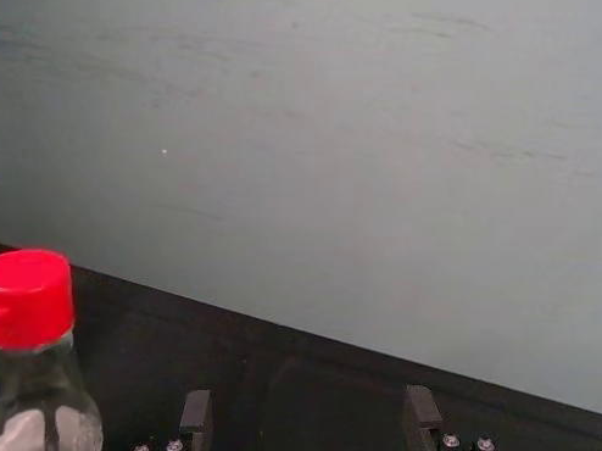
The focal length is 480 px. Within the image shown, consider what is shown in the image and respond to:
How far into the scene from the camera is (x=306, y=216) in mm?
725

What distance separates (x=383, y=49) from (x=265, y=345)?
1.351 feet

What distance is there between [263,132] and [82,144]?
12.16 inches

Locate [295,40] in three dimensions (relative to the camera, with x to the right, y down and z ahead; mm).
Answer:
(-8, -244, 636)

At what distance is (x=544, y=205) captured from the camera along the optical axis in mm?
651

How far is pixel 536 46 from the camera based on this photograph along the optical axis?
1.913ft

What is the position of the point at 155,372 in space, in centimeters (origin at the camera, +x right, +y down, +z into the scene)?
(-11.2, 11.3, 36.3)

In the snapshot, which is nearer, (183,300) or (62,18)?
(183,300)

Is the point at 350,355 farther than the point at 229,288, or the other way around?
the point at 229,288

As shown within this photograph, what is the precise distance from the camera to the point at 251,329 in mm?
423

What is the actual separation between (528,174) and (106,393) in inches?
22.19

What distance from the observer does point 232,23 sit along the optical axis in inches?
25.31

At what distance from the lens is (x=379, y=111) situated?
648mm

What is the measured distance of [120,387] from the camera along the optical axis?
13.56 inches

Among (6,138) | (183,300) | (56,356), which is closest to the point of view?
(56,356)

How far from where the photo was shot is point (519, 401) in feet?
1.304

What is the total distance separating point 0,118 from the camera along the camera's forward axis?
775 millimetres

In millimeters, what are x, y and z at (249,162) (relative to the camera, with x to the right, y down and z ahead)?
(-77, -93, 712)

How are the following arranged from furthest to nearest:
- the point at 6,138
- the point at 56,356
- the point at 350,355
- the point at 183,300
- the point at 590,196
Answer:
the point at 6,138 → the point at 590,196 → the point at 183,300 → the point at 350,355 → the point at 56,356

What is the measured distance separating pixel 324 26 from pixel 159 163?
324 millimetres

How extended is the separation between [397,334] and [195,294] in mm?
343

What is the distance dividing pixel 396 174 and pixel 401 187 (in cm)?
1.9

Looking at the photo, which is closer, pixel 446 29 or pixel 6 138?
pixel 446 29
